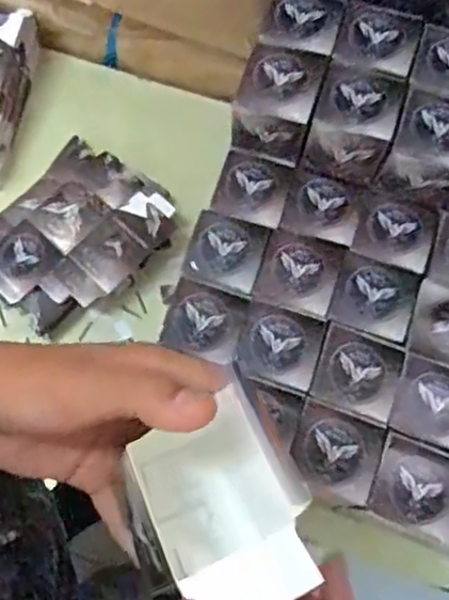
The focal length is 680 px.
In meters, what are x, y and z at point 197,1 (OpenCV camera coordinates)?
(-0.025, -0.278, 0.604)

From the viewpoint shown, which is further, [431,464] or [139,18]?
[139,18]

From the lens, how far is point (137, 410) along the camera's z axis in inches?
11.33

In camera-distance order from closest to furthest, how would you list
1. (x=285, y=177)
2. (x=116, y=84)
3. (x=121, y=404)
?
(x=121, y=404)
(x=285, y=177)
(x=116, y=84)

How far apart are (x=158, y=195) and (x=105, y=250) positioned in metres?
0.079

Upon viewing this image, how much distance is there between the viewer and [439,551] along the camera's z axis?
0.605 m

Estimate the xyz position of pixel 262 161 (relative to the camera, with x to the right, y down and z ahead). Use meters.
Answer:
(0.032, -0.117, 0.562)

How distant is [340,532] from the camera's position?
0.607m

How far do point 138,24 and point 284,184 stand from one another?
268 mm

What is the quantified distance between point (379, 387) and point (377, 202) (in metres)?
0.150

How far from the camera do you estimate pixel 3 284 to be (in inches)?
24.87

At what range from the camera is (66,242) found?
0.640 metres

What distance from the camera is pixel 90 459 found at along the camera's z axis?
358 mm

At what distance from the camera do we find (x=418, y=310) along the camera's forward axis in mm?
535

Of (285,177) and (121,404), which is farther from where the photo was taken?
(285,177)

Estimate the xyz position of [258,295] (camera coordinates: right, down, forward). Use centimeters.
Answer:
(2.6, -0.5, 53.3)

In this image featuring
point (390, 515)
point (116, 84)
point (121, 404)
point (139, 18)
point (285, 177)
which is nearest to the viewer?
point (121, 404)

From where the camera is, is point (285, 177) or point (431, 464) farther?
point (285, 177)

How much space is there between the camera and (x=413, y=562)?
61.2cm

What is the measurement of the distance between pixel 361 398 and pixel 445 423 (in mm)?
60

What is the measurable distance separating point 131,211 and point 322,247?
206 mm

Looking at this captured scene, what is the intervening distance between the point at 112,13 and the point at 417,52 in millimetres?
324

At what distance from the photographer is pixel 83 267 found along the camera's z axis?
0.626 metres
